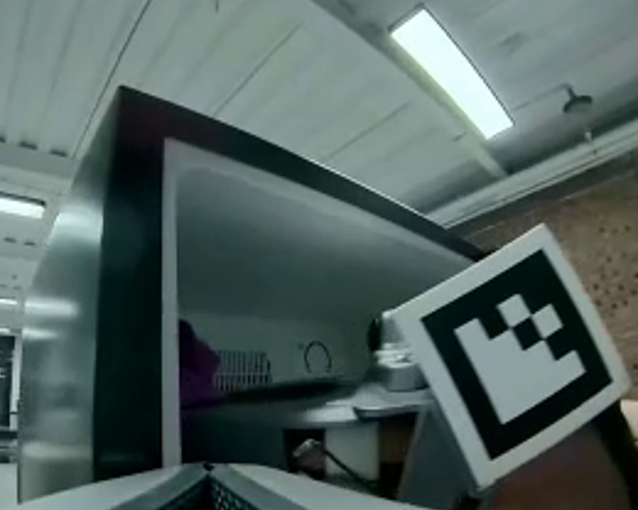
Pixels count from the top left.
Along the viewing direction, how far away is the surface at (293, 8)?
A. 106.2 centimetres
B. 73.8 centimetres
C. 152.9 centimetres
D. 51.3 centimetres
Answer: C
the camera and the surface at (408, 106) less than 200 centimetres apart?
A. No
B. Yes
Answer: A
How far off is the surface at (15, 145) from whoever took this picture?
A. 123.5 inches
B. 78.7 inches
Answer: B
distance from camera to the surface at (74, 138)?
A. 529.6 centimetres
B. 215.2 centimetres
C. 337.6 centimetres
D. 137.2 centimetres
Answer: B
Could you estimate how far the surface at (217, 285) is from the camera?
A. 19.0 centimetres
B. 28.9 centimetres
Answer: B
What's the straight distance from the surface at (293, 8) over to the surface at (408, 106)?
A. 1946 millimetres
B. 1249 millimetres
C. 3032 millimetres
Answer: B
